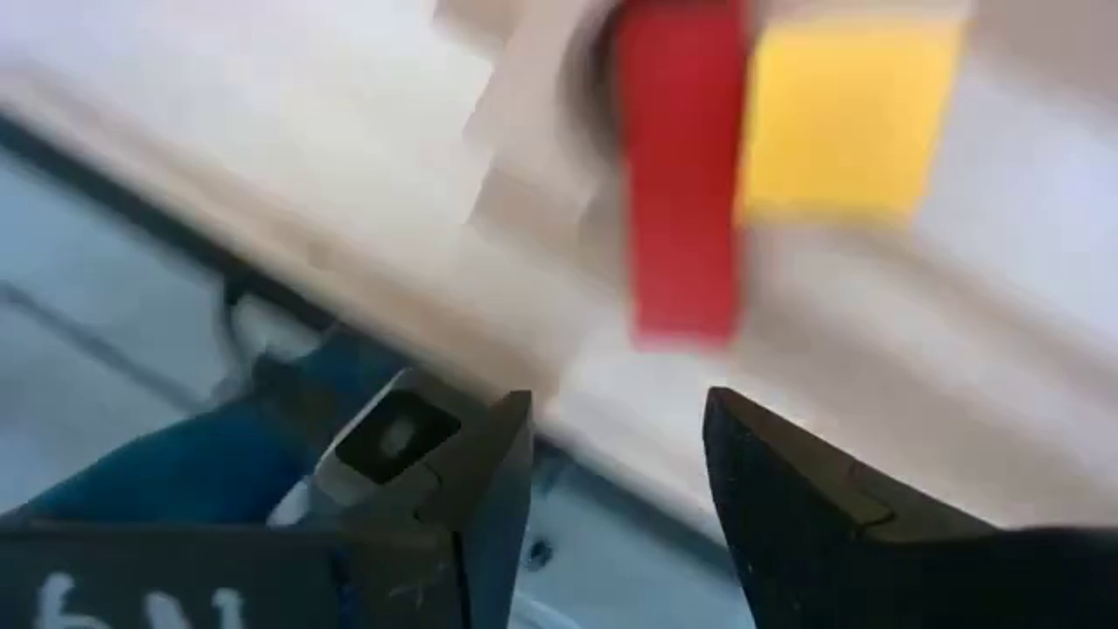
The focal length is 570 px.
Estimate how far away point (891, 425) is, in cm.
14.7
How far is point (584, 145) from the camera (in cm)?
13.4
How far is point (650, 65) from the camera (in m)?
0.10
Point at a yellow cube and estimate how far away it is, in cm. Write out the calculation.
Pixel: (851, 72)
Opposite edges: (745, 119), (940, 119)
Size in the image = 940 - 745 = 195 px
Real size ≈ 2.9 cm
Distance = focal length × real size / size in the image = 570 × 2.9 / 195 = 8.5 cm
